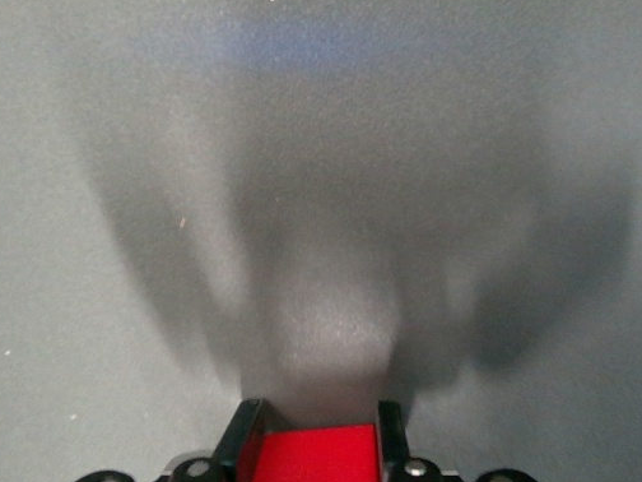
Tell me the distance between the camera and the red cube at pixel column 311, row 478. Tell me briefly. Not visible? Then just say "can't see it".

I'd say 12.6cm.

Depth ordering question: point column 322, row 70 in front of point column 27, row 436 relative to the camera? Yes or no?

Yes

